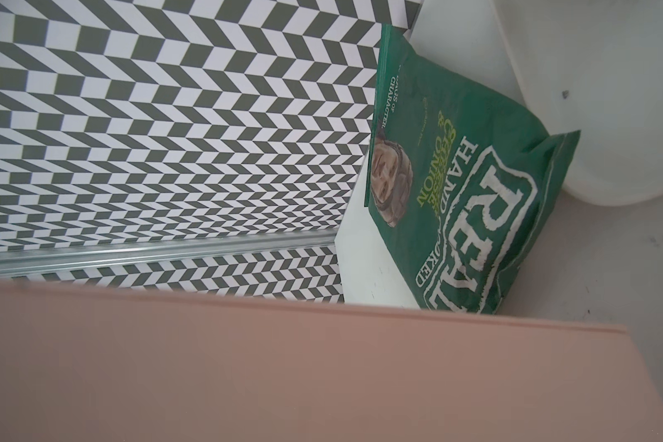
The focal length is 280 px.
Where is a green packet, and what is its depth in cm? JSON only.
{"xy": [469, 165], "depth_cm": 18.4}
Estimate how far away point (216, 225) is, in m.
0.580
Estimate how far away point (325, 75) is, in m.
0.324
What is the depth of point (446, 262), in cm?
21.3
